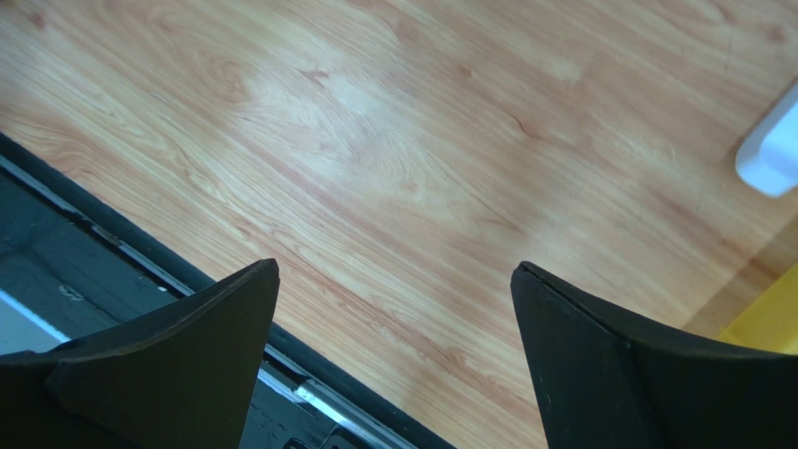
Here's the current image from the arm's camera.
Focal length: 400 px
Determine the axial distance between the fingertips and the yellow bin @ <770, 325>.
2.3 centimeters
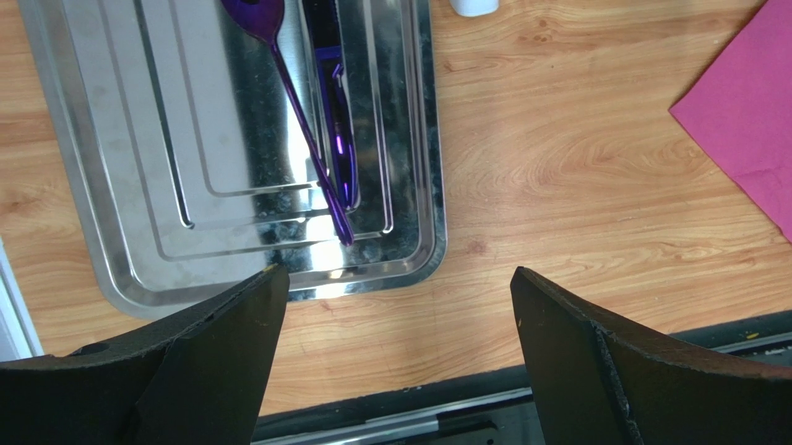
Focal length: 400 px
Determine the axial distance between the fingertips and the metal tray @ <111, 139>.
14.3 centimeters
